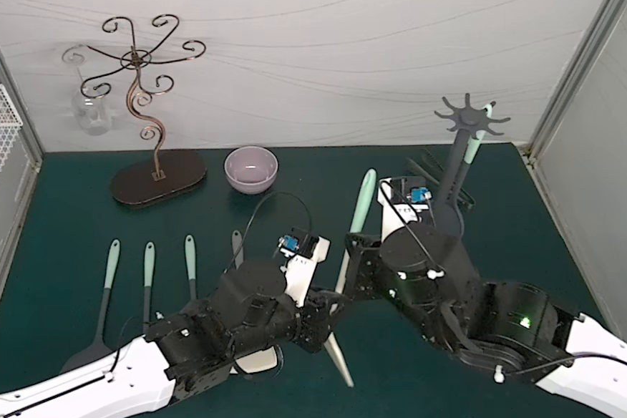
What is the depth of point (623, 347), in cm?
45.2
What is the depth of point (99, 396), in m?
0.486
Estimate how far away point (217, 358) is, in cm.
55.9
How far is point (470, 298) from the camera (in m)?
0.482
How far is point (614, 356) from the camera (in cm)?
44.0
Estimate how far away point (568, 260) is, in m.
1.062
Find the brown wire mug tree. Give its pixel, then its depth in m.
(167, 177), 1.159 m
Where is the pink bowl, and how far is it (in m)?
(251, 170), 1.143 m
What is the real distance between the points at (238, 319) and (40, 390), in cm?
19.9
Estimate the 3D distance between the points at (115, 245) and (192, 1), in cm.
49.5
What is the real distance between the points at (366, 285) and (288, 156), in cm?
60.1
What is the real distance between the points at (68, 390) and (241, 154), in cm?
73.0
